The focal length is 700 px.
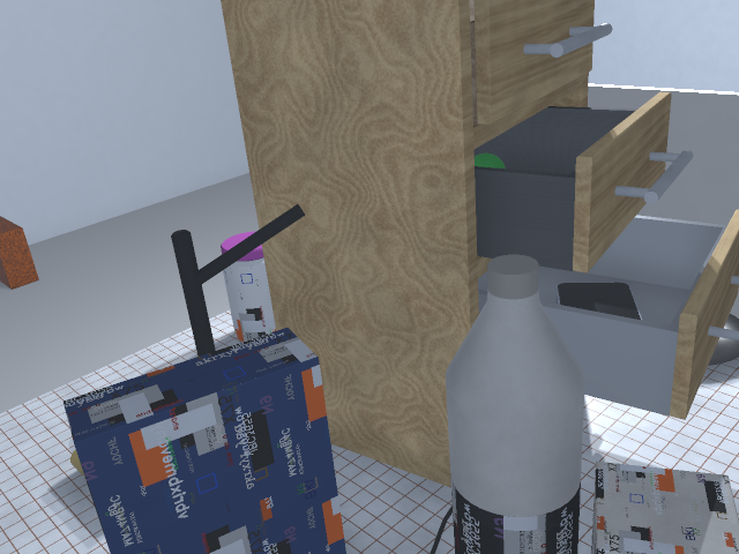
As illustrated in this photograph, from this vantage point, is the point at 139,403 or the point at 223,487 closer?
the point at 139,403

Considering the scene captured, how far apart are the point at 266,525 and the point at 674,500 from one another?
0.999ft

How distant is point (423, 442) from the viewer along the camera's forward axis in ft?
2.272

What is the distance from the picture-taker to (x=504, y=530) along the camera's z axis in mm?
451

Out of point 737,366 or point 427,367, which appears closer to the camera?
point 427,367

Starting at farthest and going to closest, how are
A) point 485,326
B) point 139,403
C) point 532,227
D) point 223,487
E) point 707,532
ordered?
point 532,227 > point 223,487 > point 139,403 > point 485,326 > point 707,532

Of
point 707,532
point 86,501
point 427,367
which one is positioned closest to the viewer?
point 707,532

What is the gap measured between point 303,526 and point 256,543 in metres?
0.039

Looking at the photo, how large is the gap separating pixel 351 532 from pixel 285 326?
218 millimetres

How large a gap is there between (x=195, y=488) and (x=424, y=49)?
36.3 centimetres

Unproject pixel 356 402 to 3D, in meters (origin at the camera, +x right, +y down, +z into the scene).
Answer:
(-0.014, 0.130, 0.725)

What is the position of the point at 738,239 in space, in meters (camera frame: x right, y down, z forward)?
(0.343, -0.035, 0.650)

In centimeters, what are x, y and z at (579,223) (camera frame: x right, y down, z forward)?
(16.1, -4.1, 53.6)

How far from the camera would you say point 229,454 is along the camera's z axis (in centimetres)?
50.5

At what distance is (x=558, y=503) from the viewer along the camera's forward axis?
445 millimetres

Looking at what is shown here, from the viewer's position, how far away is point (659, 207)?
124.1 centimetres

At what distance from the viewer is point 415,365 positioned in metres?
0.657

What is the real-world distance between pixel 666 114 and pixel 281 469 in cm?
49.5

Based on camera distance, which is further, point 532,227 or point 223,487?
point 532,227

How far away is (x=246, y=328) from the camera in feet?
3.217

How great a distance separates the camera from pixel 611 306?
2.330 feet

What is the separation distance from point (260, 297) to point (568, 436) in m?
0.600

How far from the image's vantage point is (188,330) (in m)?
1.055
